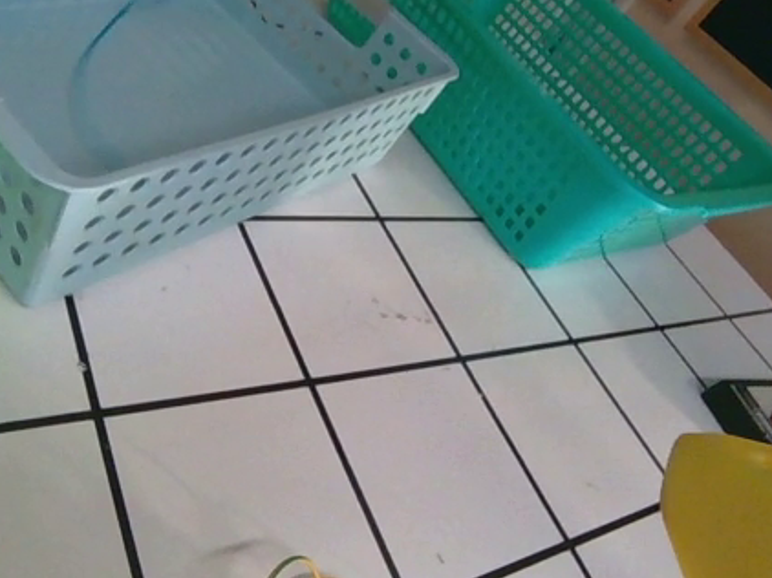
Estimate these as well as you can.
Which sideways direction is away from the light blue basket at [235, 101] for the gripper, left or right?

Right.

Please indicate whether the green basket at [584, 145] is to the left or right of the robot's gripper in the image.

Right.

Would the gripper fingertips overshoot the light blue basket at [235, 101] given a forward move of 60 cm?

Yes.

